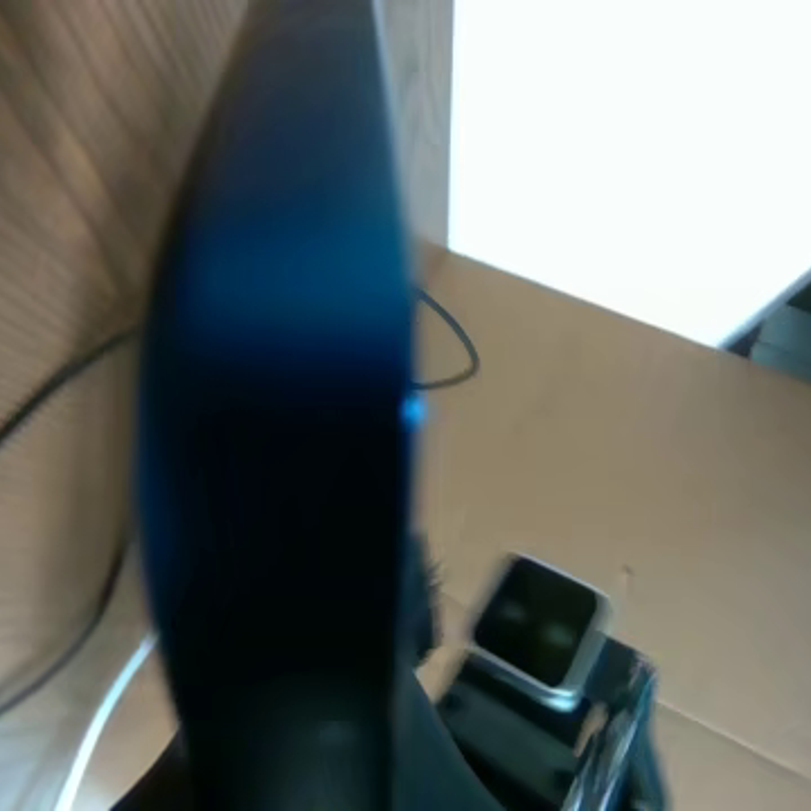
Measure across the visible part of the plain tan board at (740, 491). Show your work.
Real size ≈ 39.2 cm
Edges: (664, 699), (783, 377)
Size in the image = √((783 - 664)² + (699 - 377)²) = 343 px
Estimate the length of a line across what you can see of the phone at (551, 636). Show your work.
Real size ≈ 4.1 cm
Edges: (484, 603), (595, 659)
Size in the image = √((595 - 484)² + (659 - 603)²) = 124 px
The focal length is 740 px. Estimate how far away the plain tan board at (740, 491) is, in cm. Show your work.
Distance = focal length · real size / size in the image = 740 · 39.2 / 343 = 84.6 cm
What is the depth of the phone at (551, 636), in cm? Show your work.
Distance = focal length · real size / size in the image = 740 · 4.1 / 124 = 24.5 cm
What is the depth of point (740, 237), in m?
0.67
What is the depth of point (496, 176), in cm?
76.1
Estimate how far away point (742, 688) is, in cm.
78.5
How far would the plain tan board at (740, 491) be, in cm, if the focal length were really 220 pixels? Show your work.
Distance = focal length · real size / size in the image = 220 · 39.2 / 343 = 25.1 cm
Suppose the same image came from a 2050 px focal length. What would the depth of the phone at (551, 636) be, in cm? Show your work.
Distance = focal length · real size / size in the image = 2050 · 4.1 / 124 = 67.8 cm
